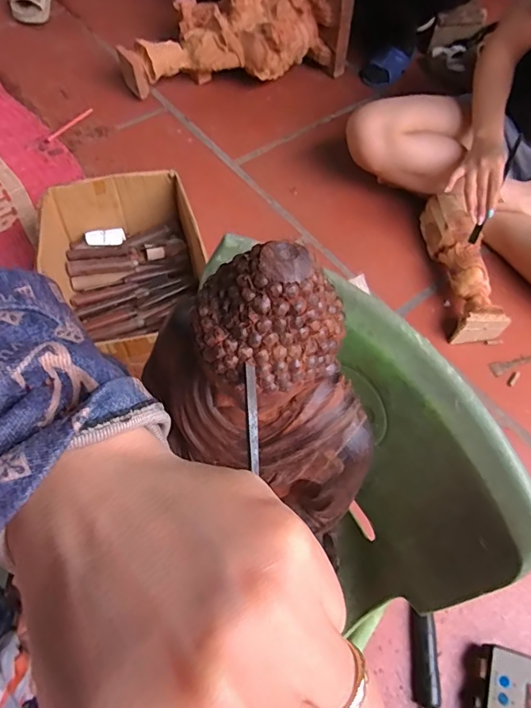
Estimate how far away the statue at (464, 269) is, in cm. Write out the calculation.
Opposite edges: (444, 194), (482, 342)
True size ≈ 28.8 cm
Apparent size = √((482 - 444)² + (342 - 194)²) = 153 px
Focal length ≈ 480 px
Depth = focal length · true size / apparent size = 480 · 28.8 / 153 = 90.4 cm
